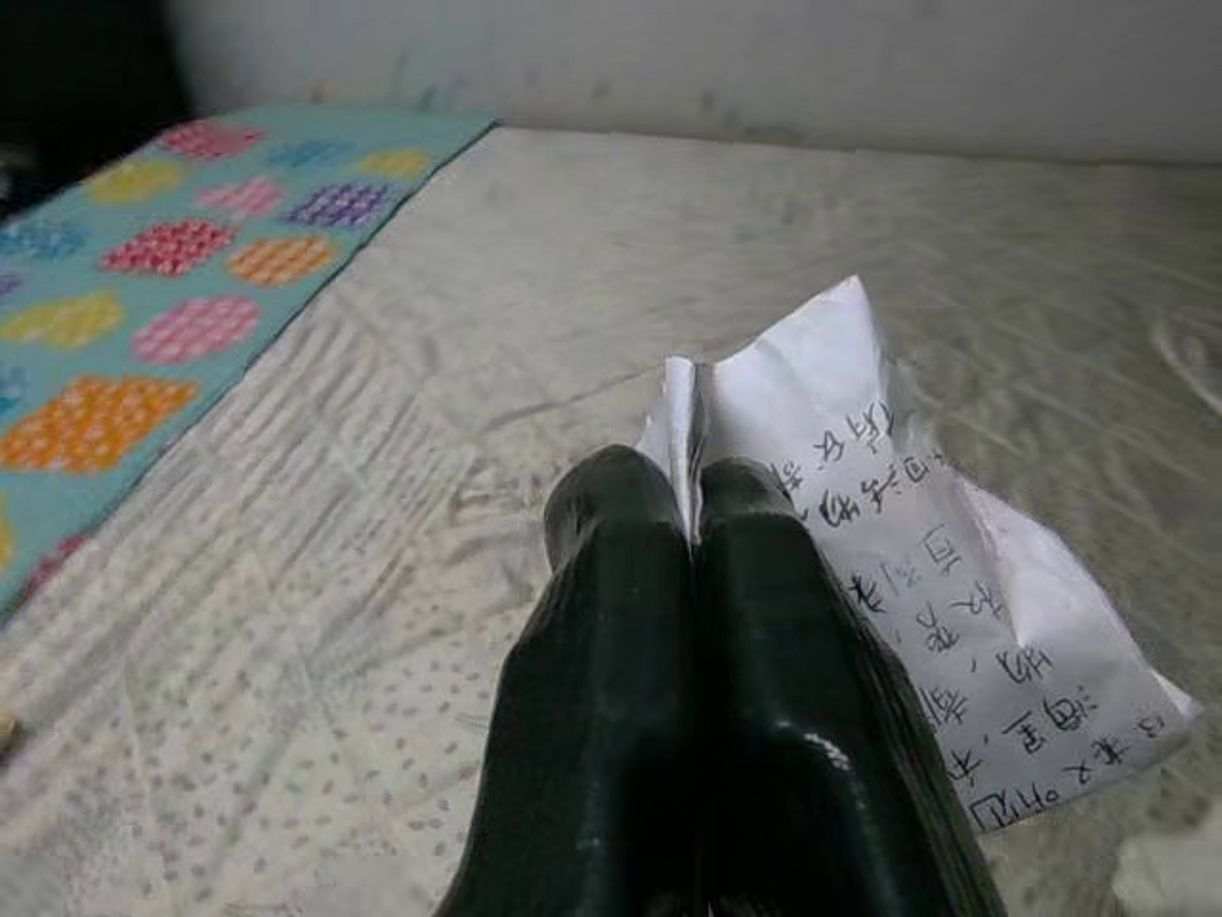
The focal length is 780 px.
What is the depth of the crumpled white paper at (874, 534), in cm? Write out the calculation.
Real size ≈ 7.1 cm
Edge pixels: (732, 356), (1081, 793)
Apparent size = sqrt((1081 - 732)^2 + (793 - 356)^2) = 559 px
Distance from the camera = focal length * real size / apparent size = 780 * 7.1 / 559 = 9.9 cm
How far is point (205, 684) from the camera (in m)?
0.481
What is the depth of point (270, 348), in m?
0.781
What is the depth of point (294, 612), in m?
0.523
